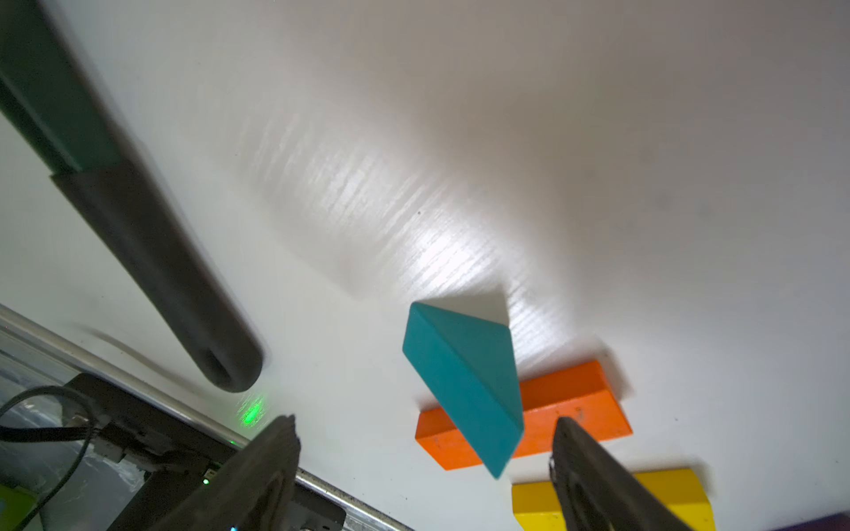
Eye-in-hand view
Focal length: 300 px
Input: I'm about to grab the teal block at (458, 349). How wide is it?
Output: 3.3 centimeters.
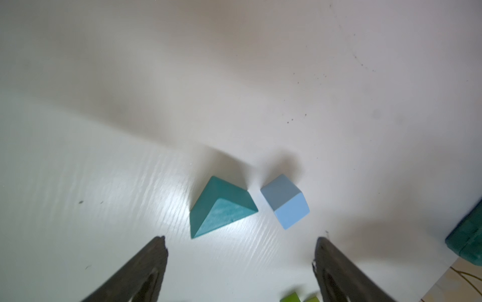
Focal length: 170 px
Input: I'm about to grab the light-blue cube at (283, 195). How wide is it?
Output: 2.9 centimeters.
